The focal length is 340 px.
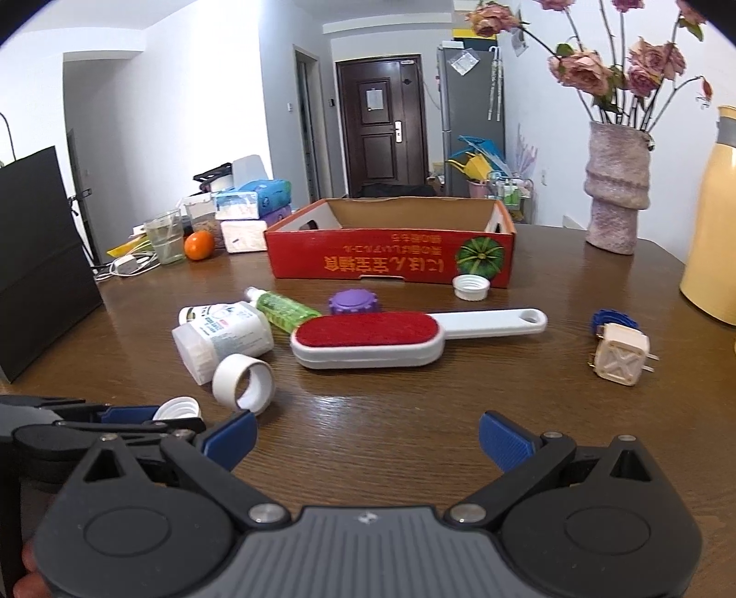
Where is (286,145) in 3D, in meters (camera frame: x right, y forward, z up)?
(-0.779, 2.802, 1.747)

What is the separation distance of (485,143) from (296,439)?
2686 millimetres

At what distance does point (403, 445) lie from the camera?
21.8 centimetres

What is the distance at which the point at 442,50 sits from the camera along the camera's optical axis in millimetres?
2148

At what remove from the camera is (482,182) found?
2.360 m

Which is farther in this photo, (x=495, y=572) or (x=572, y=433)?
(x=572, y=433)

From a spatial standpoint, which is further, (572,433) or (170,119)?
(170,119)

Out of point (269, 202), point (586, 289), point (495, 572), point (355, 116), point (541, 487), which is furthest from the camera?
point (355, 116)

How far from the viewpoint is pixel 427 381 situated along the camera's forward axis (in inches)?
10.61

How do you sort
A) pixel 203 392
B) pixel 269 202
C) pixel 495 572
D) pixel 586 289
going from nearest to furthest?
pixel 495 572 → pixel 203 392 → pixel 586 289 → pixel 269 202

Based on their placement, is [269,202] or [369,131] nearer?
[269,202]

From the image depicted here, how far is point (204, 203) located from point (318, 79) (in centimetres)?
389.9

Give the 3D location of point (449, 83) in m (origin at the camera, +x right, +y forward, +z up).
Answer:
(0.685, 2.321, 2.148)

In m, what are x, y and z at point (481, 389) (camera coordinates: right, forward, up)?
(0.088, 0.256, -0.045)

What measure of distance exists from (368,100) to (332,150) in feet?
3.037

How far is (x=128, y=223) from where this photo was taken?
3080 mm

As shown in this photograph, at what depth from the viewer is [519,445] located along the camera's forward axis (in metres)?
0.097

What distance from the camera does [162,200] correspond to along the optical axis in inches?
112.69

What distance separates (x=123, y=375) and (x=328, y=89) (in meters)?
4.622

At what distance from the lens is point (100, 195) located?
2926mm

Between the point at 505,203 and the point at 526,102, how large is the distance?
792 mm

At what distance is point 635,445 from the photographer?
0.225ft

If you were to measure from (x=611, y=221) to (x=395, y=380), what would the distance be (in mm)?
521
